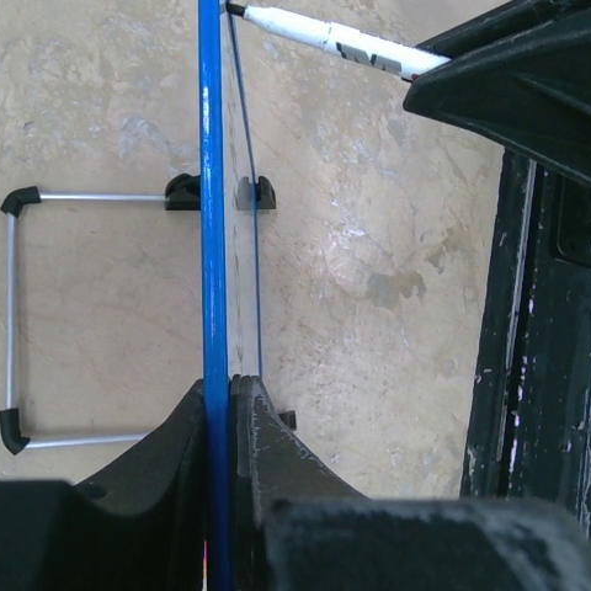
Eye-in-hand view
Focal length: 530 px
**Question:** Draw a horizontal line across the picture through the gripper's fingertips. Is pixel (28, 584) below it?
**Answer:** yes

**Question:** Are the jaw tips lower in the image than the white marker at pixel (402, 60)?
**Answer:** yes

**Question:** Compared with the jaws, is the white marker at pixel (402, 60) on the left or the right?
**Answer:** right

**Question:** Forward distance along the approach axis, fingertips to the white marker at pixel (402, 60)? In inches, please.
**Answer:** 4.0 in

